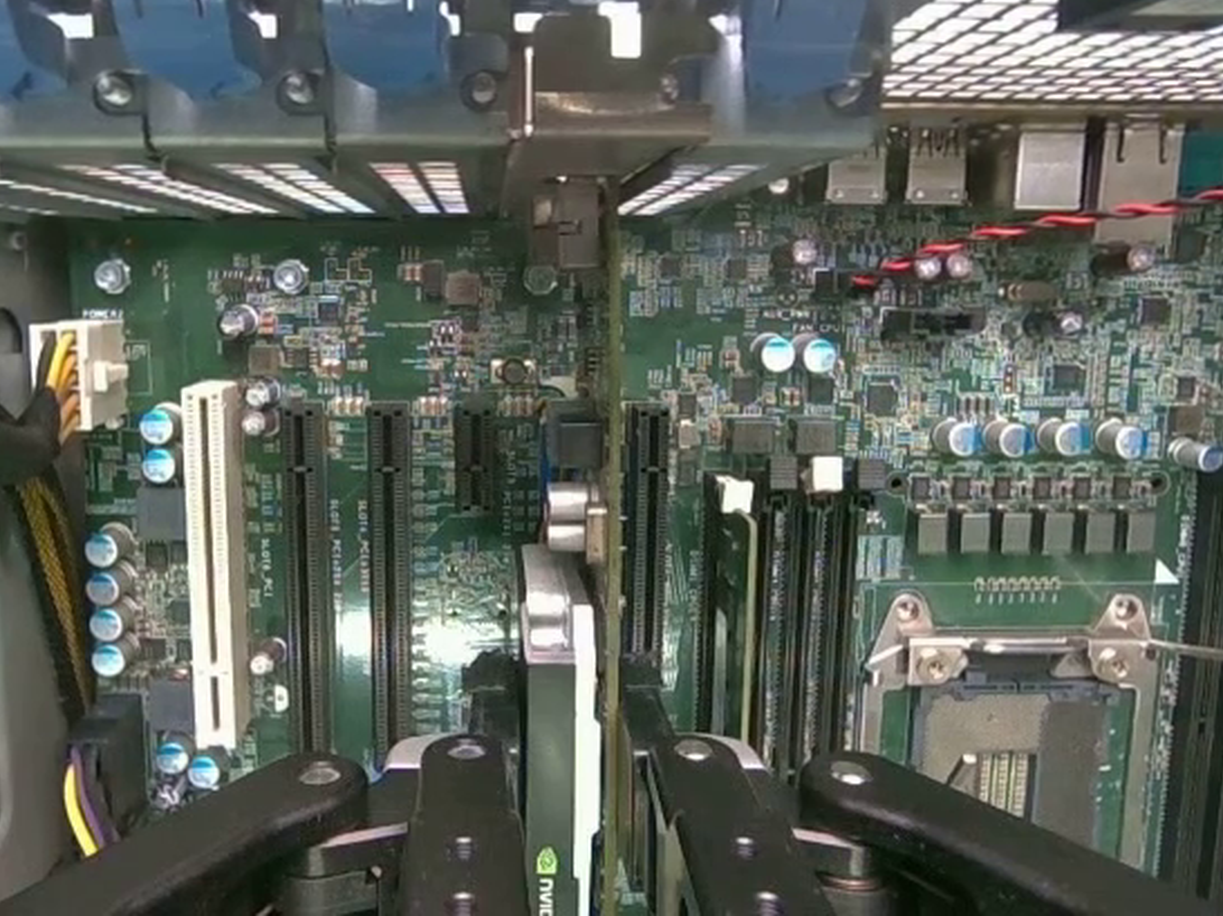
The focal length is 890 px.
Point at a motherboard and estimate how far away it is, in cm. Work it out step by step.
Position in the image: (906, 502)
Endpoints: (87, 481), (1190, 541)
Span in the image = sqrt((1190 - 87)^2 + (541 - 481)^2) = 1105 px
True span ≈ 27.4 cm
Distance = focal length * true span / span in the image = 890 * 27.4 / 1105 = 22.1 cm
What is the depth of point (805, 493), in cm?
20.7
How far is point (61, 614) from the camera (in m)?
0.206
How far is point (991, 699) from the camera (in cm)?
22.2
